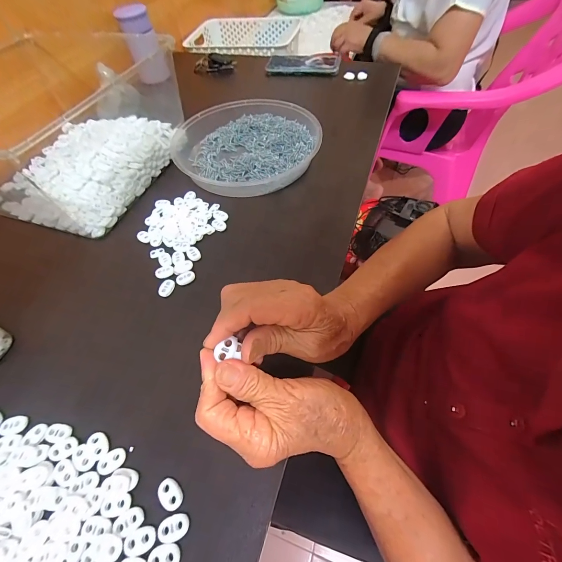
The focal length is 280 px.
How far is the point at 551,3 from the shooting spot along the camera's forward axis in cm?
86.5

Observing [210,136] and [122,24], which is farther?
[122,24]

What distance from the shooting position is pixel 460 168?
3.373 feet

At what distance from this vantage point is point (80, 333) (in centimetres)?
31.6

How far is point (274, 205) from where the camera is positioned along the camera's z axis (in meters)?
0.404

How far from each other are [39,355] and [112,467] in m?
0.160

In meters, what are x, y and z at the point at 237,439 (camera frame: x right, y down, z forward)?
(-0.027, 0.098, 0.174)

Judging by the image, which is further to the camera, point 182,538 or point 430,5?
point 430,5

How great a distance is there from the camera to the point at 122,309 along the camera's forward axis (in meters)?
0.327

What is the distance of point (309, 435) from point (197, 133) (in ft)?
1.697

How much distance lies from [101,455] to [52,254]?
0.284m

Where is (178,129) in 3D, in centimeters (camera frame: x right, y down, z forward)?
(-18.1, -26.8, 49.6)

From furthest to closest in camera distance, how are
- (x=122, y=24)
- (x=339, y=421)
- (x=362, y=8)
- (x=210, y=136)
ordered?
(x=362, y=8), (x=122, y=24), (x=210, y=136), (x=339, y=421)

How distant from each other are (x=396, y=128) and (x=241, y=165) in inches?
27.43

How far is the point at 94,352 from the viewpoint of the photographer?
30.1 centimetres

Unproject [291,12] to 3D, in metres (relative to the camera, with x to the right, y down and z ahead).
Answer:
(0.046, -1.157, 1.212)

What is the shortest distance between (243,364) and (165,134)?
46.9cm

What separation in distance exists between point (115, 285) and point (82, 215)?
0.134m

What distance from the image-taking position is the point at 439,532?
0.670 feet

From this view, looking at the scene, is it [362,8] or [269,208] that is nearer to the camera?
[269,208]

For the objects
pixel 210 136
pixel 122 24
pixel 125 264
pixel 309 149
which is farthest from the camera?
pixel 122 24

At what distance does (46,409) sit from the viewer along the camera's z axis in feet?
0.878

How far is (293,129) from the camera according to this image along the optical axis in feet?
1.545
